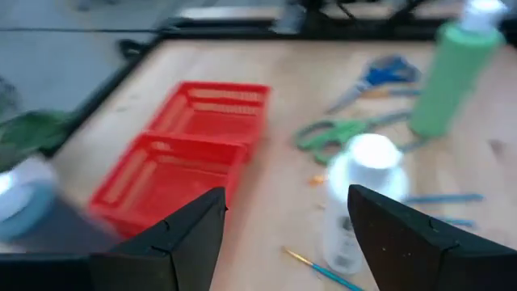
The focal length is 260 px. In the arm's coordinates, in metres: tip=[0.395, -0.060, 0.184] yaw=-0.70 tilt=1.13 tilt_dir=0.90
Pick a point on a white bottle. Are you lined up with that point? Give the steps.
White bottle: pixel (365, 166)
Going straight down, the gripper lands: below the image
Error right in the image ≈ 0.048 m
Error up in the image ≈ 0.036 m
Image right, in the arm's axes = (cos(yaw), sin(yaw)) = (cos(-0.70), sin(-0.70)) = (0.765, -0.644)
Image up, in the arm's axes = (-sin(yaw), cos(yaw)) = (0.644, 0.765)
Move = error right * image right + error up * image up = 0.048 * (0.765, -0.644) + 0.036 * (0.644, 0.765) = (0.060, -0.003) m
New position = tip + move = (0.395, -0.060) + (0.060, -0.003) = (0.455, -0.063) m
Distance to move = sqrt(0.060^2 + (-0.003)^2) = 0.060 m
Lined up (within 0.02 m)? 0.060 >= 0.02, so no
